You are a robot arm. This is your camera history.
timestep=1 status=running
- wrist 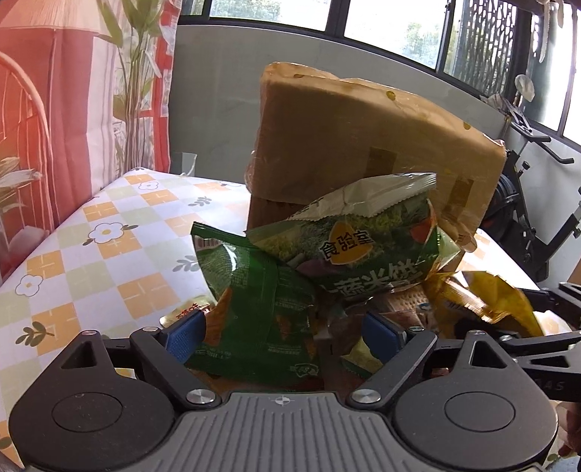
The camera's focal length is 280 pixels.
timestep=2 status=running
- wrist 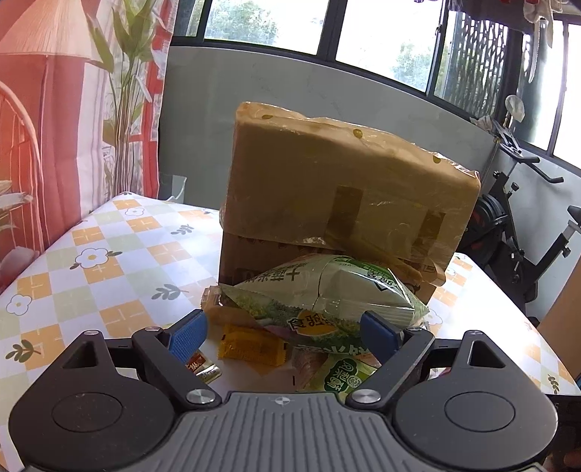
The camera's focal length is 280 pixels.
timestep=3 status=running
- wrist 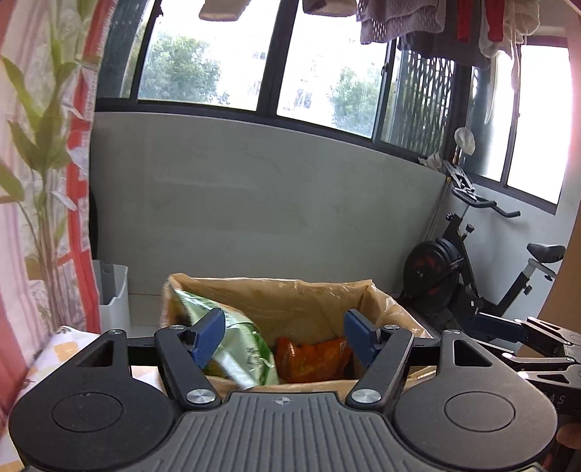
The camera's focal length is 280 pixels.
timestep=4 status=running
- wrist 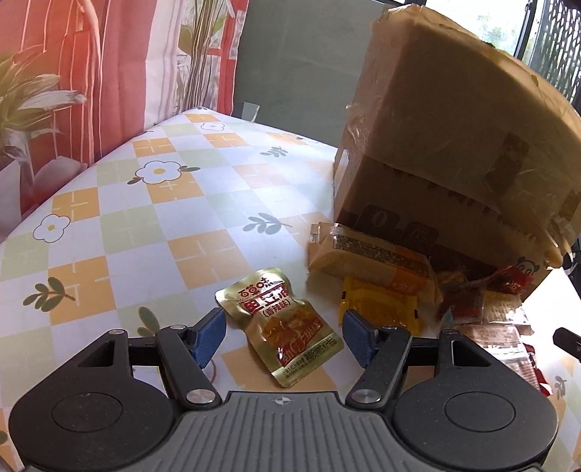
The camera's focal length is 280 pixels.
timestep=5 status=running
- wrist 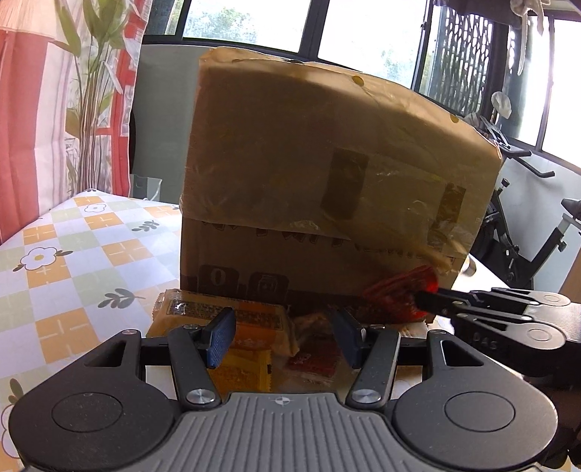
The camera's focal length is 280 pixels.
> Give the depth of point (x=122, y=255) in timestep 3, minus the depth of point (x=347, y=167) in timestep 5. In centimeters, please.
108.3
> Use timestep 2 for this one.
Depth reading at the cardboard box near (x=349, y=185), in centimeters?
27.5
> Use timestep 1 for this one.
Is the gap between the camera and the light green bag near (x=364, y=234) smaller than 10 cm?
no
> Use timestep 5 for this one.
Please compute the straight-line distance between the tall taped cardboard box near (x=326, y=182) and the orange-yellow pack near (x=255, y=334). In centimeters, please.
13.1
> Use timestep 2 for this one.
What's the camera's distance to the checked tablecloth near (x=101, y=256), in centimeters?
34.9
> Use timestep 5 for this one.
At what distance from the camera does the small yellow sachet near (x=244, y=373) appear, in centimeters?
18.8
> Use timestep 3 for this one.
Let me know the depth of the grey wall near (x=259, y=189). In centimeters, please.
144.3
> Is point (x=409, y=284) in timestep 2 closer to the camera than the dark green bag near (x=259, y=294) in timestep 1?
no
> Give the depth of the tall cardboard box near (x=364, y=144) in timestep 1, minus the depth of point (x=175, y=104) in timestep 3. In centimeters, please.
-100.4
